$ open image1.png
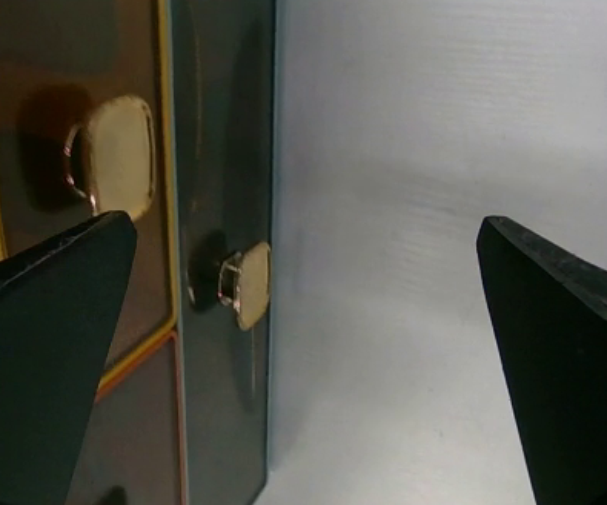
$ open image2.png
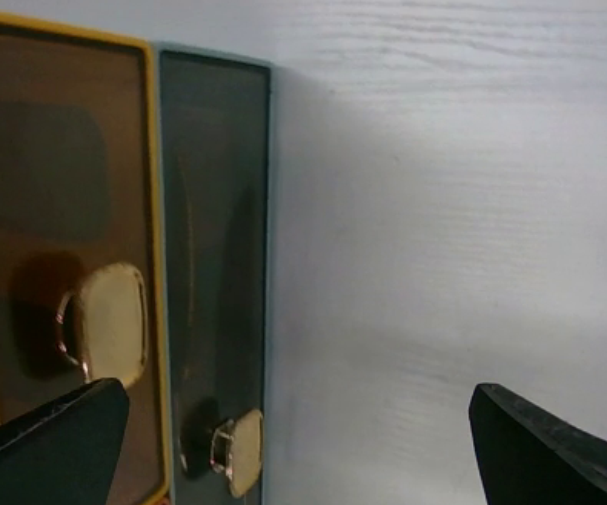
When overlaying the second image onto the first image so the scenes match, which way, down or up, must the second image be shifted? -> up
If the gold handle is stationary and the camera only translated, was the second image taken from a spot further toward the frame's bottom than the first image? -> no
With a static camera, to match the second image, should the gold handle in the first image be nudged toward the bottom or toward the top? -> toward the bottom
